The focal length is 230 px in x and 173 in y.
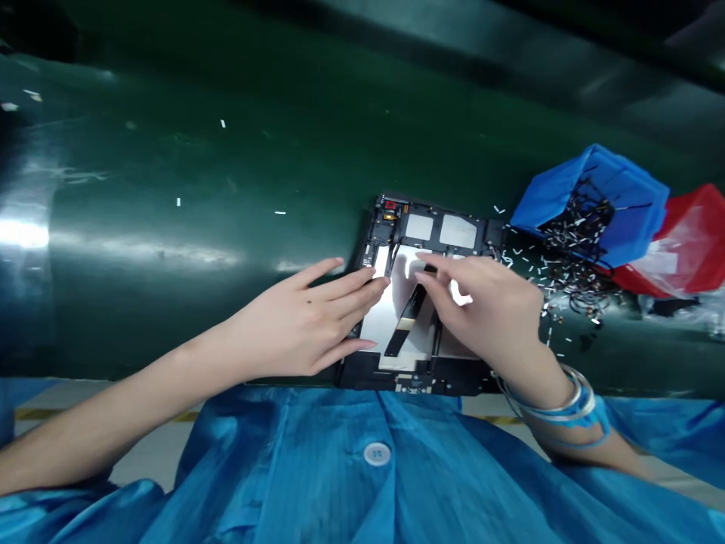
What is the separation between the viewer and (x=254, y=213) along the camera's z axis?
0.222 metres

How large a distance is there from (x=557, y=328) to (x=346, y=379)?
281 millimetres

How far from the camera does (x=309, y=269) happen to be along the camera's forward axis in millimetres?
165

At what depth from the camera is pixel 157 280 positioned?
0.195 metres

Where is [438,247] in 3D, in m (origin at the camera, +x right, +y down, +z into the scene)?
(0.077, -0.033, 0.245)

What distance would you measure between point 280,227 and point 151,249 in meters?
0.116

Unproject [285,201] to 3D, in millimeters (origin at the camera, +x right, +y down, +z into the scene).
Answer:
(-79, -95, 231)

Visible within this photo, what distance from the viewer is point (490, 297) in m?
0.162

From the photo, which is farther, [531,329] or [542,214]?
[542,214]

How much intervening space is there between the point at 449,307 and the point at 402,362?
8.9cm

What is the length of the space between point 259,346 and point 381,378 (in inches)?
5.04

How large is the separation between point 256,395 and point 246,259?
23.6 cm

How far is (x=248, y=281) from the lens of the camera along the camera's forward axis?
0.217 metres

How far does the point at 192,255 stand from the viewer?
205 mm

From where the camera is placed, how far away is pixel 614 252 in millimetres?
284

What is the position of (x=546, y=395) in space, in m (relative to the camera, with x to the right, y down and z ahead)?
(0.139, 0.124, 0.191)

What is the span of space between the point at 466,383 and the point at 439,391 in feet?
0.097

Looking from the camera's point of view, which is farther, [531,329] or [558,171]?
[558,171]

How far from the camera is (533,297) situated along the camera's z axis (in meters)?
0.171

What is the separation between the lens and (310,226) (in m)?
0.237
